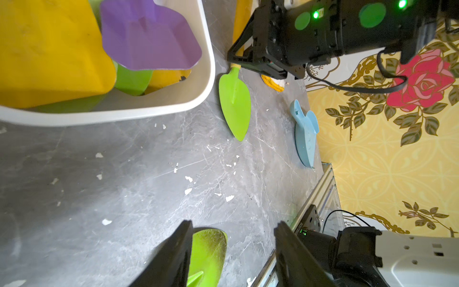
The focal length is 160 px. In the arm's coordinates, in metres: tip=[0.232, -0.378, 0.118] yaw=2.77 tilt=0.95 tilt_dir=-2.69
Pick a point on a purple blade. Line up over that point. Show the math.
Purple blade: at (149, 37)
Where the gripper would land: (160, 202)
Gap right in the image ≈ -0.037 m
Gap up in the image ≈ 0.140 m
Image right, in the arm's axes = (cos(yaw), sin(yaw)) = (cos(2.77), sin(2.77)) = (-0.932, 0.363)
Image up, in the arm's axes = (-sin(yaw), cos(yaw)) = (-0.363, -0.932)
Move = gap right · image right + gap up · image up = -0.037 · (-0.932, 0.363) + 0.140 · (-0.363, -0.932) = (-0.016, -0.144) m
New position = tip + move = (0.232, -0.378) + (-0.016, -0.144) = (0.216, -0.522) m
Length of the move = √((-0.016)² + (-0.144)²) = 0.145 m
Lined up before moving (within 0.02 m)? 0.145 ≥ 0.02, so no
